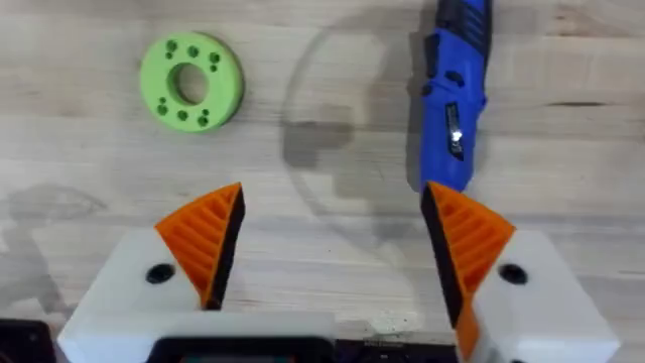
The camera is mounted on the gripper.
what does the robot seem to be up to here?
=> probably reaching to pick something up off the table
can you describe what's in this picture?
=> a gripper with two orange and black fingers on white mounts is open over a light wooden surface. a green ring with small holes lies on the left, and a blue handheld tool with black parts is toward the right. some soft shadows fall across the wood.
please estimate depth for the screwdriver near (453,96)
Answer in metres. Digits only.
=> 0.304
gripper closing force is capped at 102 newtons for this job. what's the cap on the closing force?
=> 102 newtons
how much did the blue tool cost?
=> i can't tell its price from a photo.
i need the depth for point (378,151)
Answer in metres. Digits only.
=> 0.362
